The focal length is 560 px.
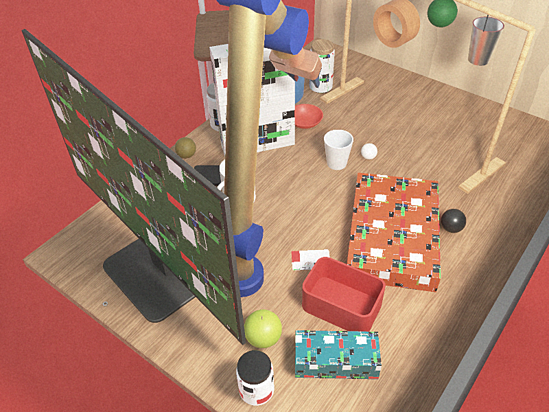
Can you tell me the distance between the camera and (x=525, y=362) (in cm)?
194.0

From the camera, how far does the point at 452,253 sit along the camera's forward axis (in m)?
1.262

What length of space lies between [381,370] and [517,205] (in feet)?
1.892

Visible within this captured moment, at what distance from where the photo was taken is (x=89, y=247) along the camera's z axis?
1299 millimetres

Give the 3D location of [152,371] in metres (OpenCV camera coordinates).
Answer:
(-0.427, 0.578, 1.950)

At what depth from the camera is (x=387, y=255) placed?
3.931ft

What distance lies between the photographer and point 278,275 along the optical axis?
4.038 feet

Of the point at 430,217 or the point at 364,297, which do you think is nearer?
the point at 364,297

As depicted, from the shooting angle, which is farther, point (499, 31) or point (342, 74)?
point (342, 74)

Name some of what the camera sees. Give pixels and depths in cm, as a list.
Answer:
- jar (255, 378): 96.3 cm
- ball (453, 220): 126.4 cm
- box (396, 231): 124.4 cm

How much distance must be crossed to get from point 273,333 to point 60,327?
4.271 ft

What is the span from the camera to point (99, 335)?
2052 millimetres

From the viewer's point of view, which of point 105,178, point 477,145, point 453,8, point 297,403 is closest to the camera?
point 297,403

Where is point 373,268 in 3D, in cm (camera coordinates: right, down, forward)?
(20.9, 13.1, 117.5)

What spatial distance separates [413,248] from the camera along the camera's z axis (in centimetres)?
120.9

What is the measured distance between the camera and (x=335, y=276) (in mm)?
1201

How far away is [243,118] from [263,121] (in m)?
0.514

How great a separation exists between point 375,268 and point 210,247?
0.441m
